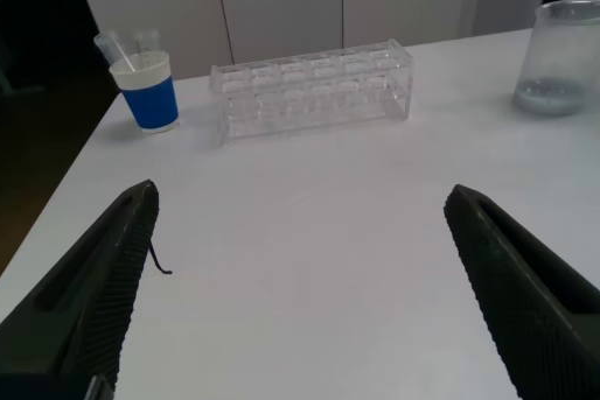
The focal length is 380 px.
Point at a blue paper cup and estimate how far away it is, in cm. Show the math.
Pixel: (147, 88)
Edge pixels: (138, 57), (151, 132)
Span in the image = sqrt((151 - 138)**2 + (132 - 57)**2) = 76 px
Real span ~ 9.8 cm
Distance from the camera = focal length * real span / span in the image = 380 * 9.8 / 76 = 49.0 cm
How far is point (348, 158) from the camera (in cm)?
41.9
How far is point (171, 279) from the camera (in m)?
0.33
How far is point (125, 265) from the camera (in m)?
0.09
